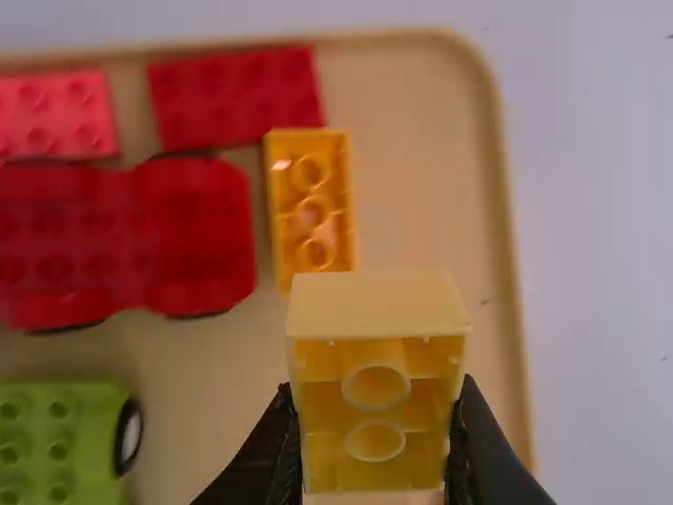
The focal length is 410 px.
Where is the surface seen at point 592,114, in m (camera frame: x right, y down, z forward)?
(0.129, -0.074, 0.212)

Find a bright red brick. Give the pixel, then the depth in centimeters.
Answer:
(53,116), 14.9 centimeters

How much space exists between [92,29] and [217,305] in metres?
0.12

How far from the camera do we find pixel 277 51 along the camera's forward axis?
0.17m

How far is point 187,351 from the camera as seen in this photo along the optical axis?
18.1cm

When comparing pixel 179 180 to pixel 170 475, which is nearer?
pixel 179 180

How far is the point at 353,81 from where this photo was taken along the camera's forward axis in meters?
0.18

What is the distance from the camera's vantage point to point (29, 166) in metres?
0.14

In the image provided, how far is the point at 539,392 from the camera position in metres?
0.22

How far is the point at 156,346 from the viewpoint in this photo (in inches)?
7.04

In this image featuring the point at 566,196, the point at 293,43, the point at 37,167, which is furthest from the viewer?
the point at 566,196

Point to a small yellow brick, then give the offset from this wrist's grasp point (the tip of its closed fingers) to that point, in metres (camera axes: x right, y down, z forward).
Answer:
[311,210], offset (-0.014, -0.053, 0.069)

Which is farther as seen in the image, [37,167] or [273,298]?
[273,298]

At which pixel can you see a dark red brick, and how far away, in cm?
(237,97), 15.7 cm

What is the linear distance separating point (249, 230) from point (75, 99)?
80 millimetres

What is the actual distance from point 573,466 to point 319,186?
210 mm

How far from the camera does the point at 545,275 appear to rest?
0.701 ft

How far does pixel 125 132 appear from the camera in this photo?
168 mm

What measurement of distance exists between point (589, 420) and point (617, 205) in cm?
11.9

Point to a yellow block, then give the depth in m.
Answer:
(376,421), 0.072 m

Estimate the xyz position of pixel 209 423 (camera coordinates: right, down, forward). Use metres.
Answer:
(-0.062, 0.076, 0.186)
